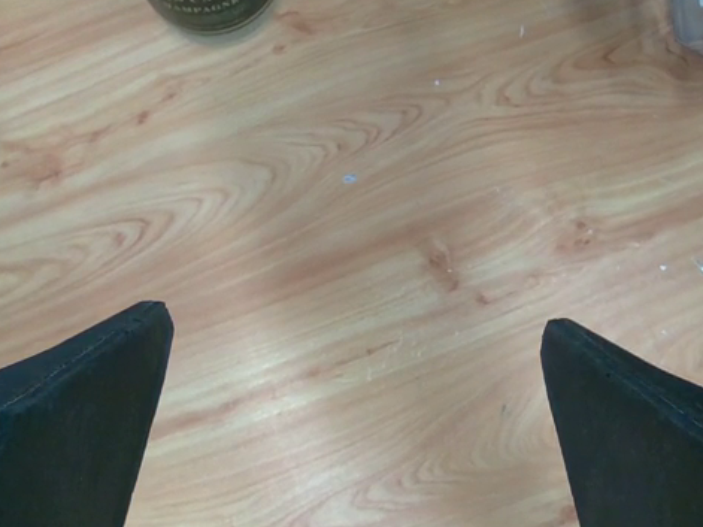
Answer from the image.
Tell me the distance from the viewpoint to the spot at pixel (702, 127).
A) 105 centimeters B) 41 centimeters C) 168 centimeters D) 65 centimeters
B

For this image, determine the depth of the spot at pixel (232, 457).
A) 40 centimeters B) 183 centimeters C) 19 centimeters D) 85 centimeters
A

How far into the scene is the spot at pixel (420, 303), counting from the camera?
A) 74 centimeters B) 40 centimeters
B

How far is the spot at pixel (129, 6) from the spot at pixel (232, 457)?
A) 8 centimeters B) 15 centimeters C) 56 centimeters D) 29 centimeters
D

